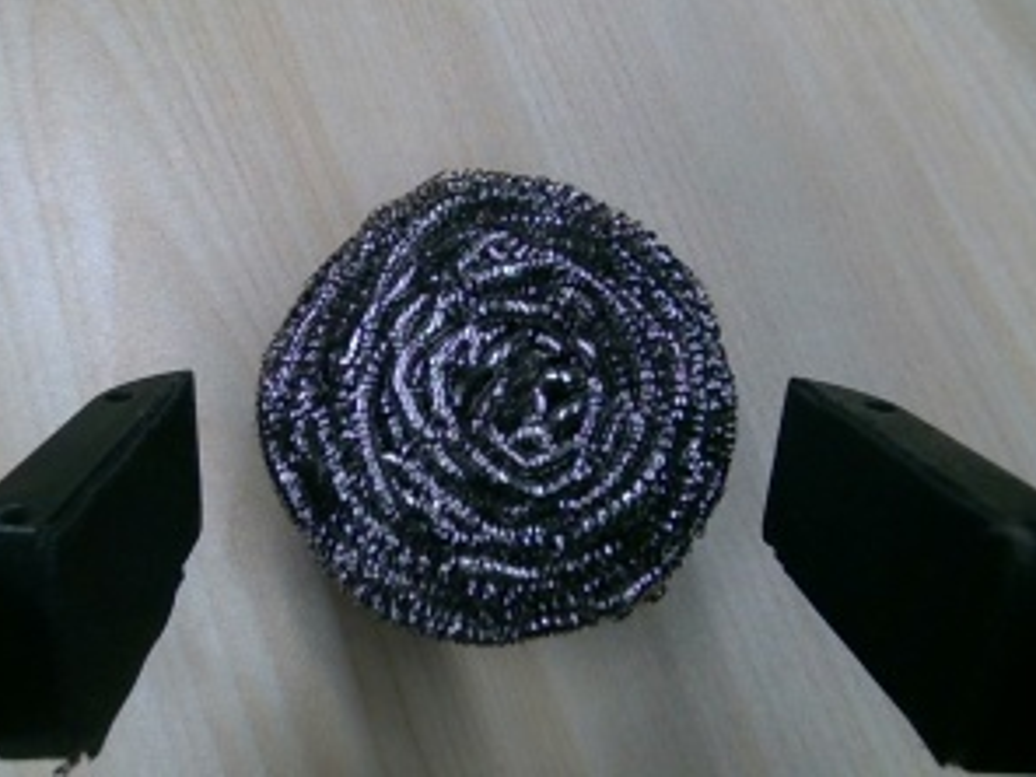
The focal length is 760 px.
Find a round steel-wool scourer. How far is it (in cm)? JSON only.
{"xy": [498, 383], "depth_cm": 8.8}
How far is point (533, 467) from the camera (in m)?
0.09
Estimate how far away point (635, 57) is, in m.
0.13
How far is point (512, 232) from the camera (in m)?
0.09
